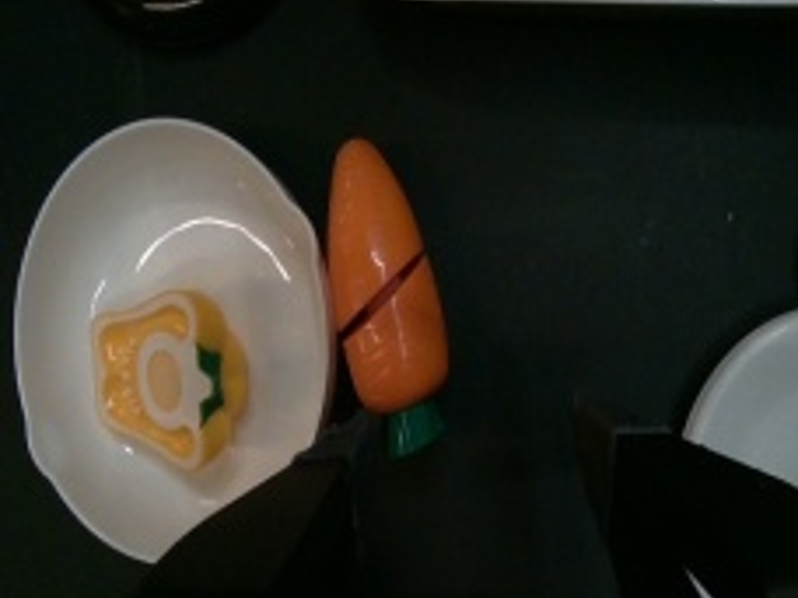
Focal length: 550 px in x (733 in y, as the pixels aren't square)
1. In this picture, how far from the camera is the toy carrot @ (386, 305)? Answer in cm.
~17.7cm.
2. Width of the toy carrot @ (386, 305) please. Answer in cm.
~3.4cm.
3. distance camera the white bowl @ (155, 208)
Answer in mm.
~209mm.
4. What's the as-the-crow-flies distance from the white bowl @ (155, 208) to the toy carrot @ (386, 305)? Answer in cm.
~10.3cm.
